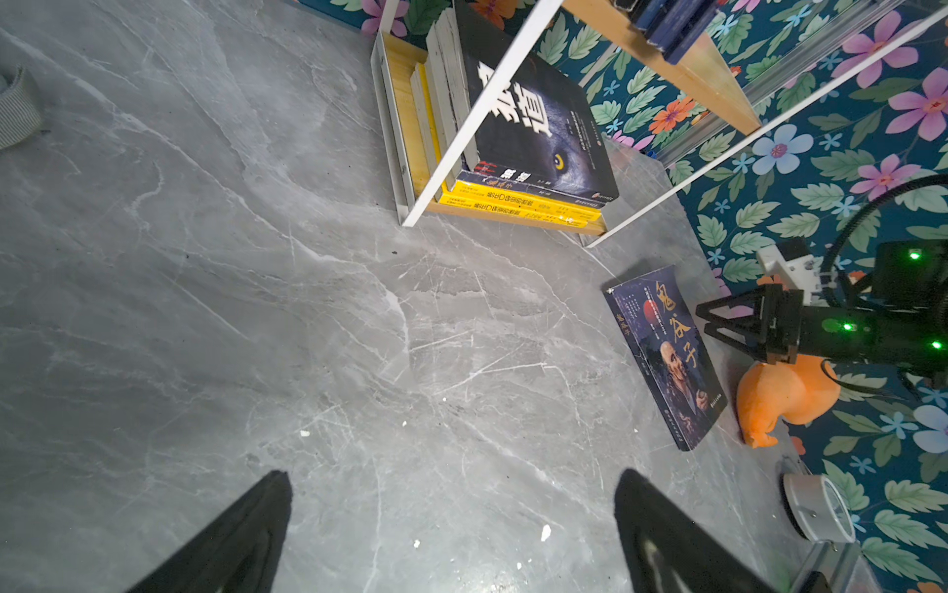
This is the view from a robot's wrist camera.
How far should the fingers shift up or down, in the wrist frame, to be in line with the white post located at column 525, row 40, in mm?
Answer: 124 mm up.
I need the approach-axis distance from the fingertips to the white post located at column 525, row 40. Use mm.
Answer: 147 mm.
Does aligning the hand with the white post located at column 525, row 40 involve moving right?
Answer: Yes.
